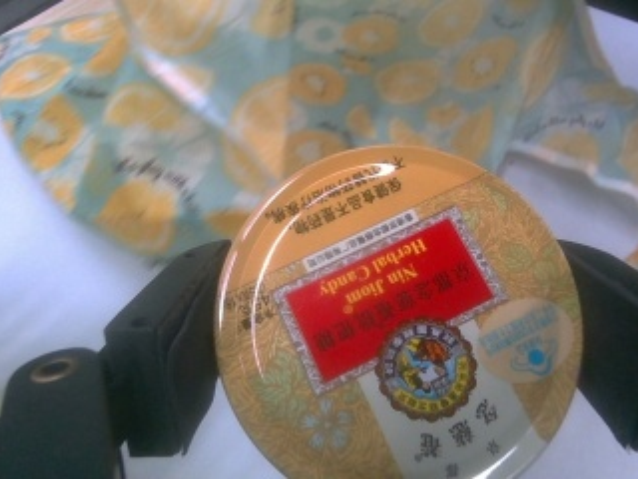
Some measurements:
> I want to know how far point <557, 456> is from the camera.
0.202m
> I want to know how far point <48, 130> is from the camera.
0.279m
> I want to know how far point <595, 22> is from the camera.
0.379m
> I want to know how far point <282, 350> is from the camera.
0.068m
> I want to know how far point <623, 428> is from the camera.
0.070m
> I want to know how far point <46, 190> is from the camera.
0.268m
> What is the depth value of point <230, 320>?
0.071m
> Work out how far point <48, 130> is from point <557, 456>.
0.341m
